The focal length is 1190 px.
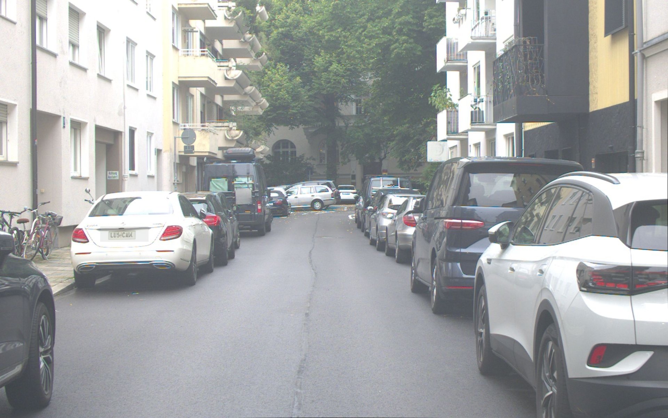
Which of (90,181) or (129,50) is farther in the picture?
(129,50)

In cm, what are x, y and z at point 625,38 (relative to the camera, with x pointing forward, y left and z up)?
(2207, -544, 306)

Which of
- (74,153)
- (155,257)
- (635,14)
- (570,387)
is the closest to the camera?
(570,387)

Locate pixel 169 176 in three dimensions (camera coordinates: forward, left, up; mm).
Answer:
(43665, 5930, 1037)

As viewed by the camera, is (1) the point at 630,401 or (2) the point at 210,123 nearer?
(1) the point at 630,401

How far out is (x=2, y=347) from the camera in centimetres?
697

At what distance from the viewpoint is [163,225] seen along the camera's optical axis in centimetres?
1764

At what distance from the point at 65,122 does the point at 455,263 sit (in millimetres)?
16539

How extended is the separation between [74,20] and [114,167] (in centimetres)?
796

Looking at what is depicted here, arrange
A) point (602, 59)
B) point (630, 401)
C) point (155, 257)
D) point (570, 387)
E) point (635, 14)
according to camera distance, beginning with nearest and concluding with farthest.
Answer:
point (630, 401) → point (570, 387) → point (155, 257) → point (635, 14) → point (602, 59)

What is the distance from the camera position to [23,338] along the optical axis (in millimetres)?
7288

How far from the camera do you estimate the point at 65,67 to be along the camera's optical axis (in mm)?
27546

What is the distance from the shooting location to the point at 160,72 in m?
41.4

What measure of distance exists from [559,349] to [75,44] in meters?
23.6

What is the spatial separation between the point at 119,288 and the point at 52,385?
1035cm

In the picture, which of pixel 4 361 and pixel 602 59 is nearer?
pixel 4 361

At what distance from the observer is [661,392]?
602 centimetres

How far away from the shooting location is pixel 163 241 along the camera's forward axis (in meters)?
17.6

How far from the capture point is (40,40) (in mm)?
25396

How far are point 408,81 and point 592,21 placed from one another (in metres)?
32.6

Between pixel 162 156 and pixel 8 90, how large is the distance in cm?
1872

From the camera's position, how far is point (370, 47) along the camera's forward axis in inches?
2104

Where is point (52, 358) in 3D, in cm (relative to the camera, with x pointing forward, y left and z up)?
(826, 193, -106)
